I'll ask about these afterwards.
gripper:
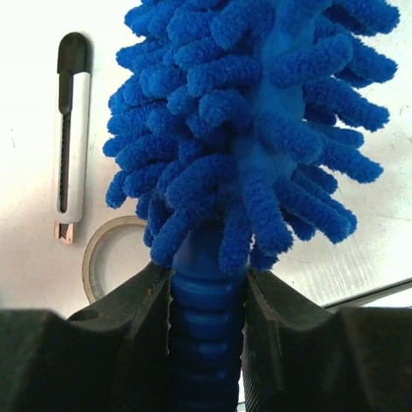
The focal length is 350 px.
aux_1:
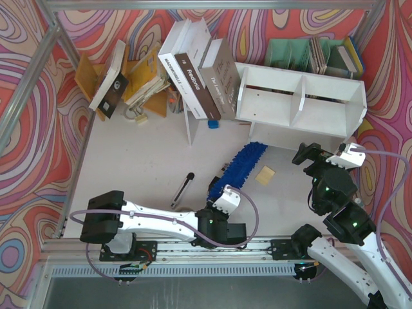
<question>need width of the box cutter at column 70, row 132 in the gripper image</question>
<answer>2.6 cm</answer>
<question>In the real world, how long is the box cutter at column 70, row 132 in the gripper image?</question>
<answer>16.4 cm</answer>
